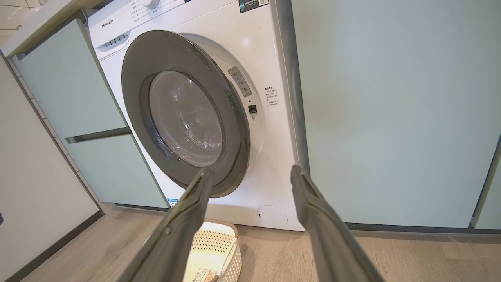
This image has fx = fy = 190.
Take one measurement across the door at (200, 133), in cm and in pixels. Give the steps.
True size ≈ 49.4 cm
Edges: (135, 39), (237, 187)
Size in the image = √((237 − 135)² + (187 − 39)²) = 180 px
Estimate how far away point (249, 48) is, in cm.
45.9
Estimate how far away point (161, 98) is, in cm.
63.8
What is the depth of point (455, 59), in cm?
35.6
